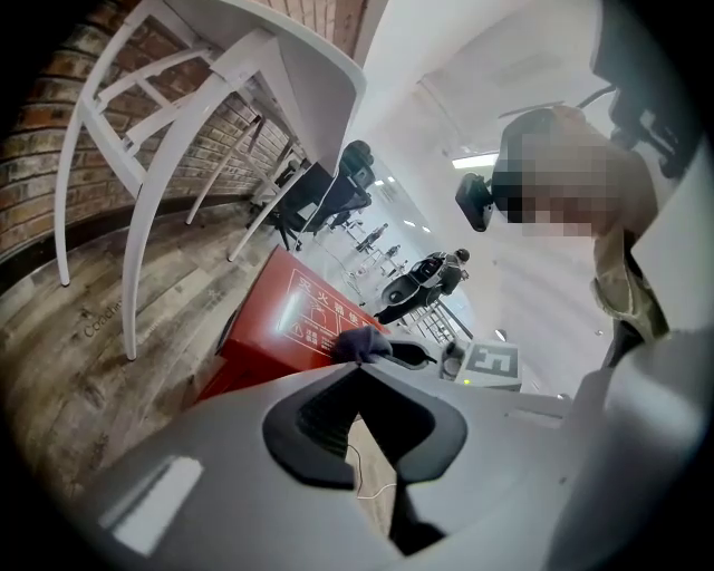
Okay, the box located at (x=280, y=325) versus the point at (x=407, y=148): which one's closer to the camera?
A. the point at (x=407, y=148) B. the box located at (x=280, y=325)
B
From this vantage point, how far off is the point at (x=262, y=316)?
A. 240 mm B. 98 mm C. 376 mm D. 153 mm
D
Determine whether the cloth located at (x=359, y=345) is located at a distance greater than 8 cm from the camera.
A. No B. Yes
B
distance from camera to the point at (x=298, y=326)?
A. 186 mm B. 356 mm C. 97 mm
A
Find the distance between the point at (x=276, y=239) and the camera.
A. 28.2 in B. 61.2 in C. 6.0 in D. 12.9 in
B
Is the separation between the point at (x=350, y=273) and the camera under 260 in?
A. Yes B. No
A
